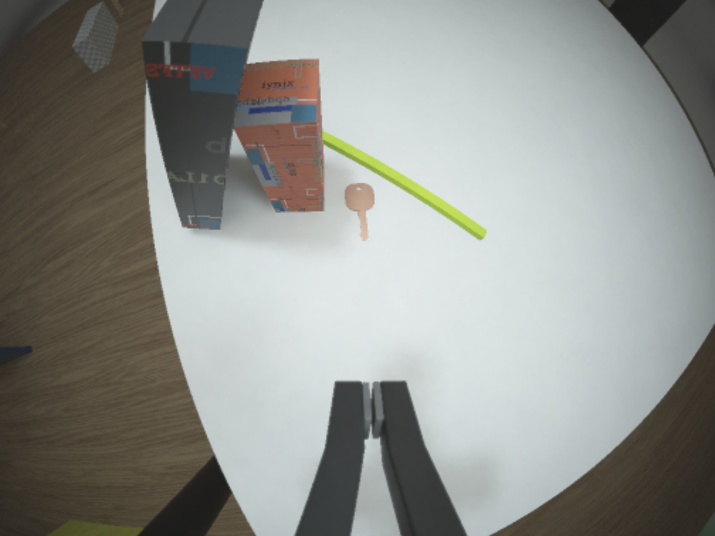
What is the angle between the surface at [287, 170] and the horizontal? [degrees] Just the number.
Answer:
90
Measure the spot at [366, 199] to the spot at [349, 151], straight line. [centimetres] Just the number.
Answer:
4.9
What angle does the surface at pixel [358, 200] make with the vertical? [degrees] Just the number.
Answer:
90
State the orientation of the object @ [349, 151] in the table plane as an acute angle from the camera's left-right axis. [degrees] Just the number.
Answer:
32
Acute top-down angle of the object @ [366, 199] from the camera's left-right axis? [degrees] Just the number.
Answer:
85
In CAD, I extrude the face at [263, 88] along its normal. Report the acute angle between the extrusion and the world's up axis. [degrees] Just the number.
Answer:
0
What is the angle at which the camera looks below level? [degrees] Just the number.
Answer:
79
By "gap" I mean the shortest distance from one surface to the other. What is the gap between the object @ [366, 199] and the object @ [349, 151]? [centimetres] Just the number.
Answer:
1.5
